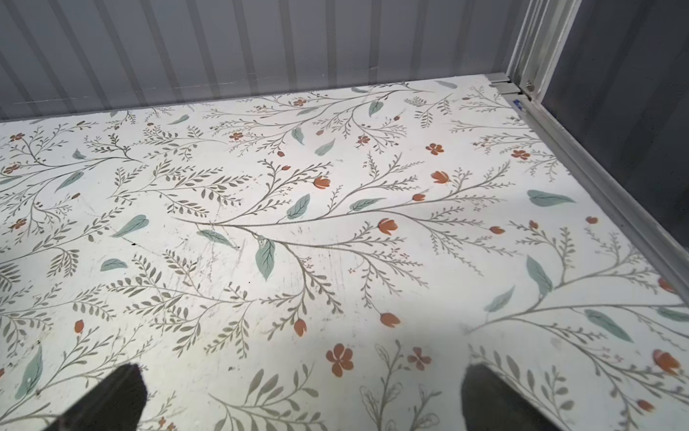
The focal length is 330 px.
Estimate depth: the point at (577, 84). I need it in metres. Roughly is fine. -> The depth is 0.40 metres.
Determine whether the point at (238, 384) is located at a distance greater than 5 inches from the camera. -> Yes.
